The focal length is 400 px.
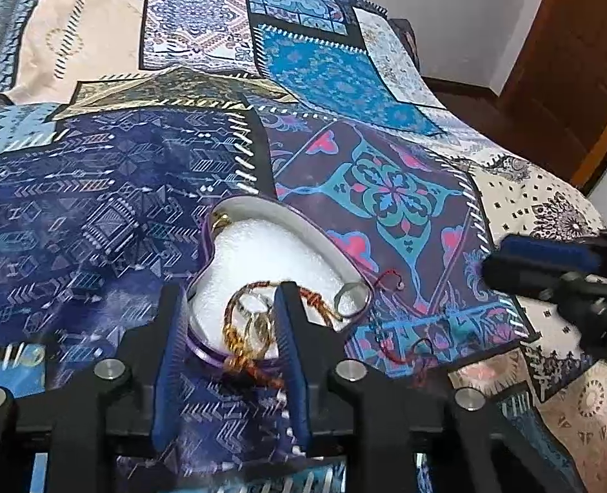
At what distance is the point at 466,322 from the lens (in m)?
0.27

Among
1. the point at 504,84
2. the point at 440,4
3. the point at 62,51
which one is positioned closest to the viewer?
the point at 62,51

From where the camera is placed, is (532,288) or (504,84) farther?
(504,84)

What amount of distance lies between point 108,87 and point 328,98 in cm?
28.6

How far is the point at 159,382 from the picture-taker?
0.247ft

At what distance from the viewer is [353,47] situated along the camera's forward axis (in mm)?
639

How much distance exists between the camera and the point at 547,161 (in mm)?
1767

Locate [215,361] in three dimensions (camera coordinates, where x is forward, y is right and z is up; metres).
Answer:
(0.163, -0.036, -0.050)

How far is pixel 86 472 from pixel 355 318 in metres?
0.16

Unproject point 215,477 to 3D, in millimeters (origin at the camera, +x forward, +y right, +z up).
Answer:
(149, -33, -102)

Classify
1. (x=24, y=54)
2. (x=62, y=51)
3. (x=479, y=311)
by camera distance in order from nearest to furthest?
(x=479, y=311) → (x=24, y=54) → (x=62, y=51)

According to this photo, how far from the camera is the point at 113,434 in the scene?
0.06m

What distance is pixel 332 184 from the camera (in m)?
0.28

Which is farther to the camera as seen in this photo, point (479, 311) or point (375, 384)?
point (479, 311)

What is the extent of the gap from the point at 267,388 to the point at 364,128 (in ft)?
0.83

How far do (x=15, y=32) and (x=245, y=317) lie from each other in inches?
17.86

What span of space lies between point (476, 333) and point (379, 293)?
0.08 metres

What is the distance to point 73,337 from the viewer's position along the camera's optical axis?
169 mm

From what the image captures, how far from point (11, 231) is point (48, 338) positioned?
0.233 feet

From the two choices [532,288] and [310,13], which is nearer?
[532,288]

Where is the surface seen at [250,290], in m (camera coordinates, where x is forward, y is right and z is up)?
(0.196, -0.026, -0.022)

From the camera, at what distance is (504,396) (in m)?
0.23

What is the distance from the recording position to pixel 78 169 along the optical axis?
0.21m
